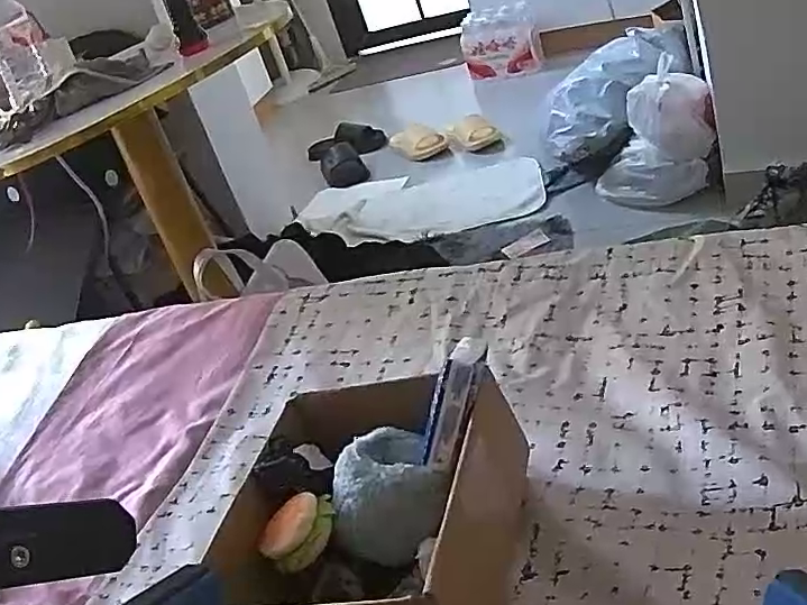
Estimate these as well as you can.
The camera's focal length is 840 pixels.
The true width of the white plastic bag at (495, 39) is 0.25 meters.
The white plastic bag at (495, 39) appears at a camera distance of 2.66 meters.
